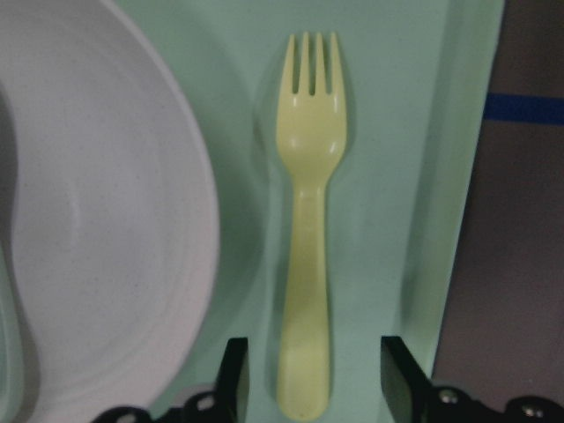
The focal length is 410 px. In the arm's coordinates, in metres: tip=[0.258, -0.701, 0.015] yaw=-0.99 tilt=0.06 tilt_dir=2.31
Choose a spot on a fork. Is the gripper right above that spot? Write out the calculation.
Fork: at (312, 114)
Going straight down, the gripper lands at: (314, 342)
Offset right in the picture ≈ 0.000 m
Offset up in the picture ≈ 0.095 m
Picture right, in the arm's axes = (cos(yaw), sin(yaw)) = (cos(-0.99), sin(-0.99)) = (0.549, -0.836)
Picture up, in the arm's axes = (-sin(yaw), cos(yaw)) = (0.836, 0.549)
Move = offset right × picture right + offset up × picture up = 0.000 × (0.549, -0.836) + 0.095 × (0.836, 0.549) = (0.079, 0.052) m
Target = tip + move = (0.258, -0.701) + (0.079, 0.052) = (0.337, -0.649) m
Distance to move = √(0.079² + 0.052²) = 0.095 m
Lined up (within 0.02 m)? 0.095 ≥ 0.02, so no
